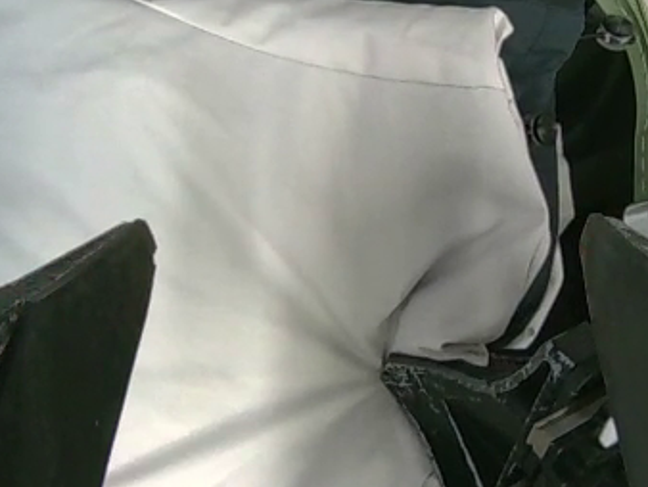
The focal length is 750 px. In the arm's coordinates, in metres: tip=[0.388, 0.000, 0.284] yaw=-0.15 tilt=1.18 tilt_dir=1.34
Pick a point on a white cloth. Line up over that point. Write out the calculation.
White cloth: pixel (43, 92)
Spot straight below the gripper: (303, 305)
Error right in the image: about -0.106 m
Error up in the image: about 0.081 m
Image right, in the arm's axes = (cos(yaw), sin(yaw)) = (cos(-0.15), sin(-0.15)) = (0.989, -0.149)
Image up, in the arm's axes = (-sin(yaw), cos(yaw)) = (0.149, 0.989)
Move = error right * image right + error up * image up = -0.106 * (0.989, -0.149) + 0.081 * (0.149, 0.989) = (-0.093, 0.096) m
New position = tip + move = (0.388, 0.000) + (-0.093, 0.096) = (0.295, 0.096) m
Length of the move = sqrt((-0.093)^2 + 0.096^2) = 0.134 m
Lined up before the move (within 0.02 m)? 0.134 >= 0.02, so no
